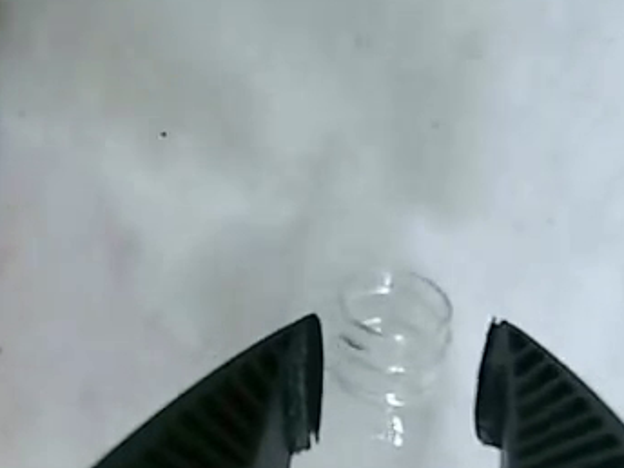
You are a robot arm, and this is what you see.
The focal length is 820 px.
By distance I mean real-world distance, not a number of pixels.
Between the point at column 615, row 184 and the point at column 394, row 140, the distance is four centimetres.
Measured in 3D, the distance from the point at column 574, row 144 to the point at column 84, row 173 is eight centimetres.
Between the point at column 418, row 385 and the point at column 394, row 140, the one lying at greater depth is the point at column 418, row 385.
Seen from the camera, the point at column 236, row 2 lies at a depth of thirteen centimetres.
